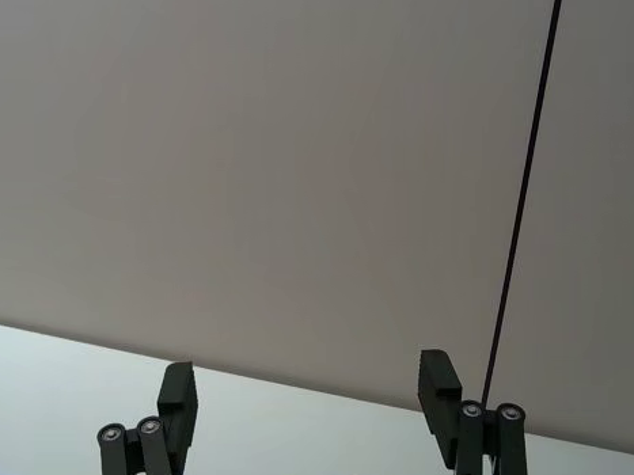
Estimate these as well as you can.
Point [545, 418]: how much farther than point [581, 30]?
121 millimeters

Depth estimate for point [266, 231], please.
446 millimeters

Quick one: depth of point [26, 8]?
418 millimeters

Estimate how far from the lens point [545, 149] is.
362 millimeters

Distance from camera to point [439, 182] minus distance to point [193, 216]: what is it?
-68 millimeters

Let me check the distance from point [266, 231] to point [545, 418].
278 millimeters

